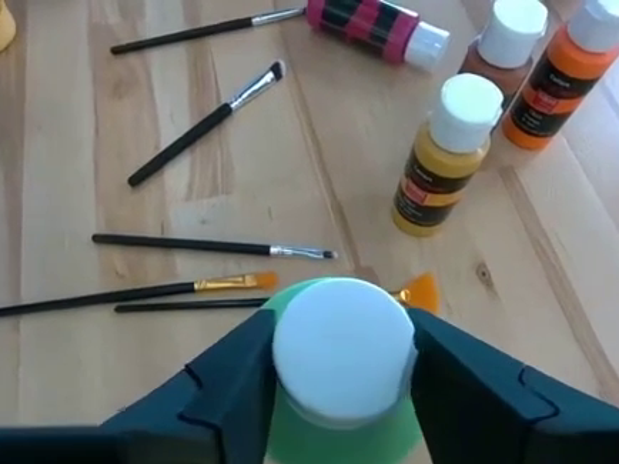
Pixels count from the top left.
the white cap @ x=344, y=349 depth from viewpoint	3 inches.
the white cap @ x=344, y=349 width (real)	1 inch.
